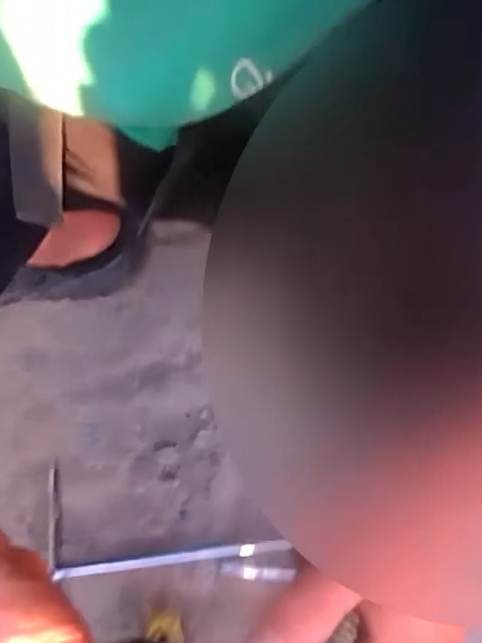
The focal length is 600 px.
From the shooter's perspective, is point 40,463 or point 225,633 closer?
point 225,633

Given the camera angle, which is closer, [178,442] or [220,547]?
[220,547]

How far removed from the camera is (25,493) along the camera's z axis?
0.530 meters

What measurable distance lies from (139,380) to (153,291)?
0.325ft

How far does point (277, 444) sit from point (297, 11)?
38.5 cm

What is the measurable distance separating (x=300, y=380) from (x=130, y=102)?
339mm

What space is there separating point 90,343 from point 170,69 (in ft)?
1.325

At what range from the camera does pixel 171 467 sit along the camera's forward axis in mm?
544

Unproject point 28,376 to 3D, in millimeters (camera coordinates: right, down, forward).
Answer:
(-213, 57, 607)

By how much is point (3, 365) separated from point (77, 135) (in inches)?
11.79

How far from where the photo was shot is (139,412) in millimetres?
578

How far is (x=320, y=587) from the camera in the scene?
0.743 feet

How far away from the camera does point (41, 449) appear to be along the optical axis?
55.8 centimetres

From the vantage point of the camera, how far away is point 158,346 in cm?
61.2

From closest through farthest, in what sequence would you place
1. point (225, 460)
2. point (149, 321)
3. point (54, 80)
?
1. point (54, 80)
2. point (225, 460)
3. point (149, 321)

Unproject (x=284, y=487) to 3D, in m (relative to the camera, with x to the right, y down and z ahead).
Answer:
(0.039, 0.149, 0.519)

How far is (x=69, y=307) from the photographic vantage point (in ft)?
2.121

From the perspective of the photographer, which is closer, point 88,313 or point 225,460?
point 225,460

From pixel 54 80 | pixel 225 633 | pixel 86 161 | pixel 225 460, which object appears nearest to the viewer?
pixel 54 80

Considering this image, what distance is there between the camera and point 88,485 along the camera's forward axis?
534 millimetres

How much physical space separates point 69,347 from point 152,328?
3.43 inches

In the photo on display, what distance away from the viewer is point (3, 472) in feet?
1.772

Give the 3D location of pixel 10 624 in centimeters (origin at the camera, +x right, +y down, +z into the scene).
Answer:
(-9.9, 13.0, 24.2)
